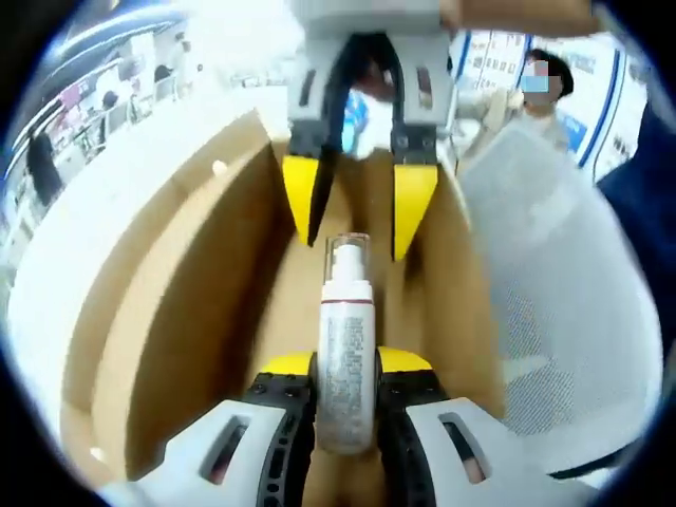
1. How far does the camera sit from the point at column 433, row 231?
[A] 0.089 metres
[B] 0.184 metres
B
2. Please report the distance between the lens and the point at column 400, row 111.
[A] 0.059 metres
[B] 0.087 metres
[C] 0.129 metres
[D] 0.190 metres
B
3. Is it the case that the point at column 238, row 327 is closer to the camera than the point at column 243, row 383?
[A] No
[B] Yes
A
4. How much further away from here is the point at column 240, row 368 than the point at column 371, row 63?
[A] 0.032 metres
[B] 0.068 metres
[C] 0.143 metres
A
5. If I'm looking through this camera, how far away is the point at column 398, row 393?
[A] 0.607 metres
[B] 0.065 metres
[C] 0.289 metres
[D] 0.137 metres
B
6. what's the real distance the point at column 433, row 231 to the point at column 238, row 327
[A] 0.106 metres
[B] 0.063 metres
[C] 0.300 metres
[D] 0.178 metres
D
